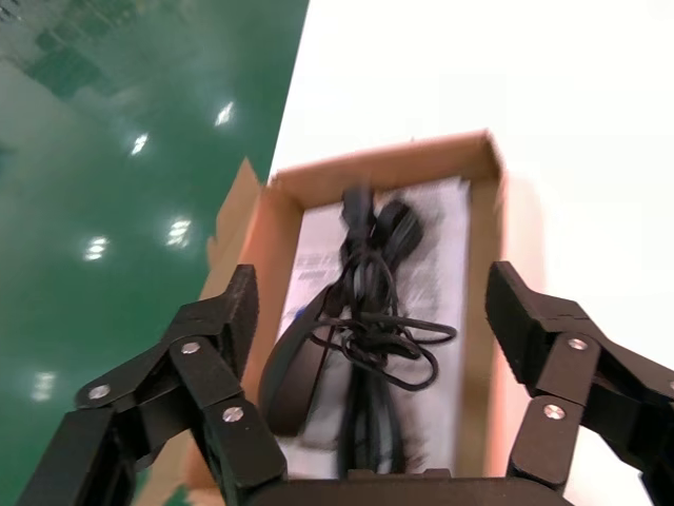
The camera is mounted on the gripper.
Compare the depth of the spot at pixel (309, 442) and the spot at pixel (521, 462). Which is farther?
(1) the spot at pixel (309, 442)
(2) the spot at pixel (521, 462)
1
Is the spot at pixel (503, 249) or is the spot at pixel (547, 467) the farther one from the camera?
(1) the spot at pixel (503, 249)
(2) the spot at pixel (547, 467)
1
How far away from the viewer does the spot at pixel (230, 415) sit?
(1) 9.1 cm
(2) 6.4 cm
1
